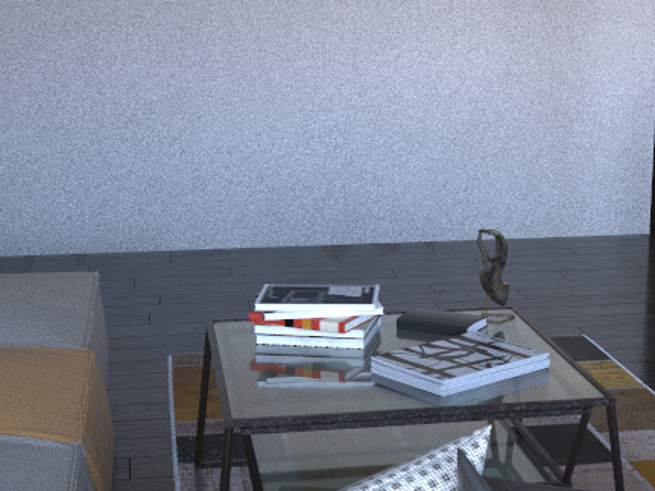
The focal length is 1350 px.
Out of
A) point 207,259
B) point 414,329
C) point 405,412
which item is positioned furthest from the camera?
point 207,259

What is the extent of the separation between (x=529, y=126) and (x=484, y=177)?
31 cm

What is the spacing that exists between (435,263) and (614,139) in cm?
116

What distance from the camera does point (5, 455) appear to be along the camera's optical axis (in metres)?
2.38

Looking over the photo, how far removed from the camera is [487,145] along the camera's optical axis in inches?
243

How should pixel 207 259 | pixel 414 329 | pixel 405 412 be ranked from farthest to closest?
pixel 207 259, pixel 414 329, pixel 405 412

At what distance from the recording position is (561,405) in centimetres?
257

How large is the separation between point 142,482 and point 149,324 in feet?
5.05

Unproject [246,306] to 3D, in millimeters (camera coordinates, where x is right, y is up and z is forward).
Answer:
(-298, -228, 5048)

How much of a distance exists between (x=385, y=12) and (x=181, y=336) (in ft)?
6.73

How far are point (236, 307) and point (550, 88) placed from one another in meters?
2.01

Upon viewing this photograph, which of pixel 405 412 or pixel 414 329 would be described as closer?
pixel 405 412

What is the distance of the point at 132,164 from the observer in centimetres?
599

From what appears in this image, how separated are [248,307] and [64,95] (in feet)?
4.87

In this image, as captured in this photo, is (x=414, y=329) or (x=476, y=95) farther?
(x=476, y=95)

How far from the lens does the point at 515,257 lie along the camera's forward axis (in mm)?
5856

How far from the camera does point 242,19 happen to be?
5930 mm

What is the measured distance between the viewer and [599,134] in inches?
245

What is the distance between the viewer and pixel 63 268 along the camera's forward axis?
18.8ft

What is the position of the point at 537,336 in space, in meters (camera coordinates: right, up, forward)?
(0.48, -0.21, 3.04)

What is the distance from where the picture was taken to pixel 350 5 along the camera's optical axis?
597 centimetres

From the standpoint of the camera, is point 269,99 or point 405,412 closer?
point 405,412

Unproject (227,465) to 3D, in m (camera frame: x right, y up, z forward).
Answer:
(-0.19, -0.41, 2.49)
